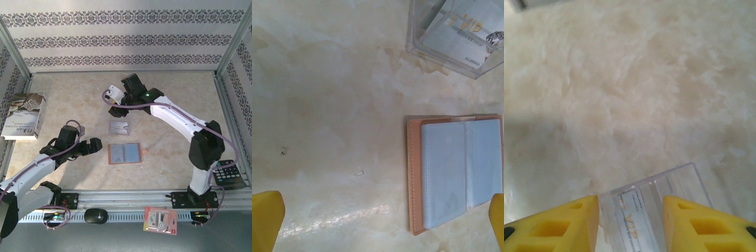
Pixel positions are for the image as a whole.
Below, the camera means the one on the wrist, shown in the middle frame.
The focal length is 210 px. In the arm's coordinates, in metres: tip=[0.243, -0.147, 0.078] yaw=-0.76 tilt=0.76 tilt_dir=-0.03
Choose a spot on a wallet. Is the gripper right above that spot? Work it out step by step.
Wallet: pixel (459, 173)
Going straight down, the gripper lands at: (332, 176)
Offset right in the picture ≈ 0.128 m
Offset up in the picture ≈ -0.008 m
Picture right, in the arm's axes = (cos(yaw), sin(yaw)) = (cos(-0.76), sin(-0.76)) = (0.725, -0.689)
Picture up, in the arm's axes = (-sin(yaw), cos(yaw)) = (0.689, 0.725)
Move = offset right × picture right + offset up × picture up = 0.128 × (0.725, -0.689) + (-0.008) × (0.689, 0.725) = (0.087, -0.094) m
New position = tip + move = (0.243, -0.147) + (0.087, -0.094) = (0.330, -0.241) m
Distance to move = √(0.087² + (-0.094)²) = 0.128 m
Lined up (within 0.02 m)? 0.128 ≥ 0.02, so no
